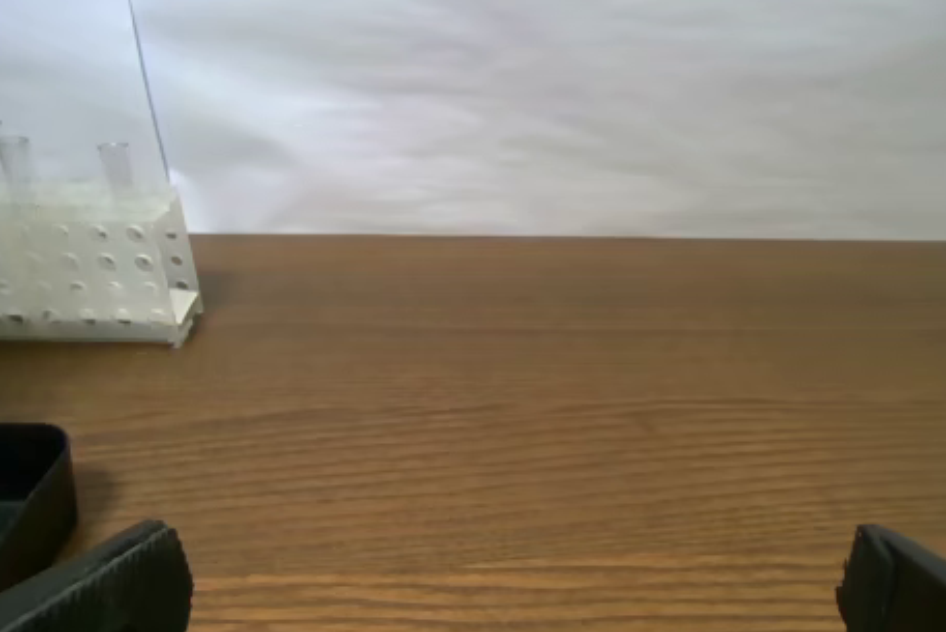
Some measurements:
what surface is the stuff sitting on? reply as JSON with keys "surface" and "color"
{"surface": "wood-grain tabletop", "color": "brown"}
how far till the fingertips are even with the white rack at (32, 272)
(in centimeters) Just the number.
28.5
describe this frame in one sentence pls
A wrist-camera view of a mostly empty wood-grain table with a white test tube rack and part of a dark open container at the left, a white backdrop behind, and dark gripper fingers at the bottom corners.
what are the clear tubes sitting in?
a white rack with holes
